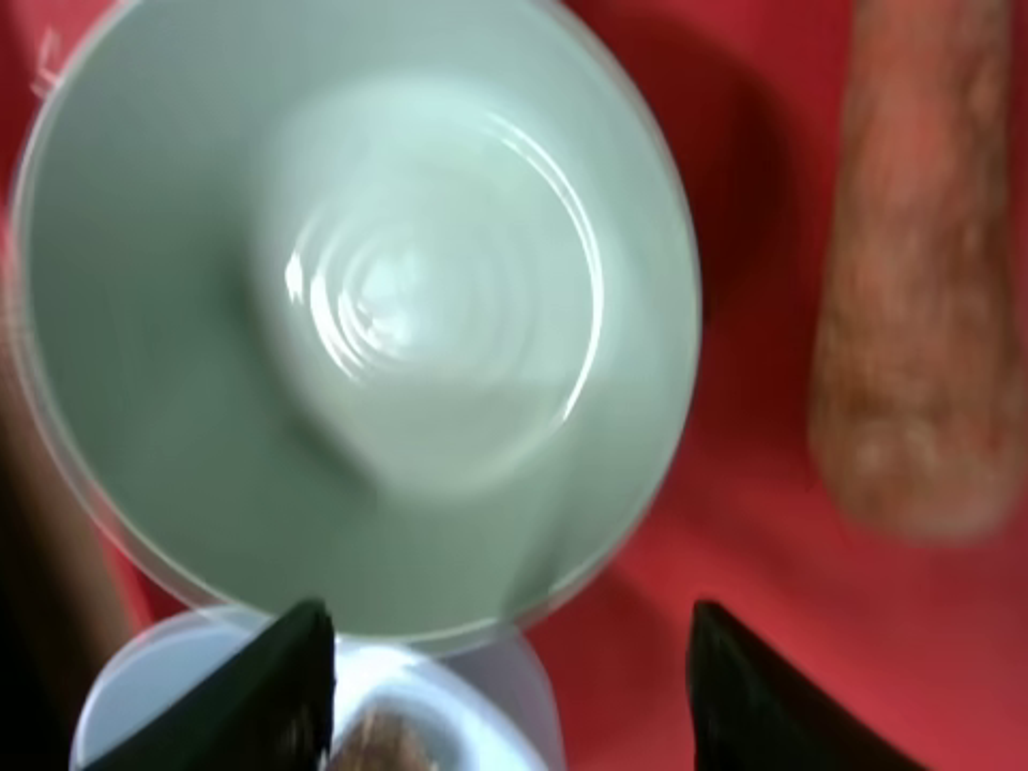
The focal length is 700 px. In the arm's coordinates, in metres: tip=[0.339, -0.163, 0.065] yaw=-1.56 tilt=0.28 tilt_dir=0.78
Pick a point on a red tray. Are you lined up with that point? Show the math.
Red tray: at (1007, 649)
Going straight down, the gripper lands at: (551, 508)
Gap right in the picture: about 0.101 m
Gap up in the picture: about -0.038 m
Picture right, in the arm's axes = (cos(yaw), sin(yaw)) = (cos(-1.56), sin(-1.56)) = (0.011, -1.000)
Picture up, in the arm's axes = (-sin(yaw), cos(yaw)) = (1.000, 0.011)
Move = gap right * picture right + gap up * picture up = 0.101 * (0.011, -1.000) + (-0.038) * (1.000, 0.011) = (-0.037, -0.101) m
Target = tip + move = (0.339, -0.163) + (-0.037, -0.101) = (0.302, -0.264) m
Length of the move = sqrt((-0.037)^2 + (-0.101)^2) = 0.108 m
Lined up (within 0.02 m)? 0.108 >= 0.02, so no
